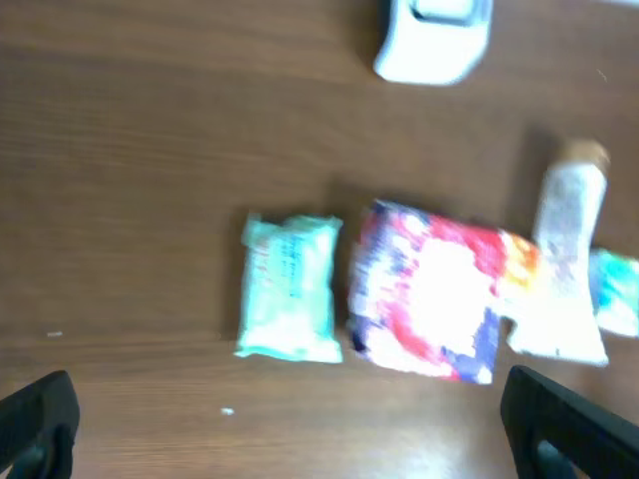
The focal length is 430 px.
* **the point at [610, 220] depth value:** 493 millimetres
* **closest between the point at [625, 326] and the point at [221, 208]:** the point at [221, 208]
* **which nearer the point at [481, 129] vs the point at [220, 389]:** the point at [220, 389]
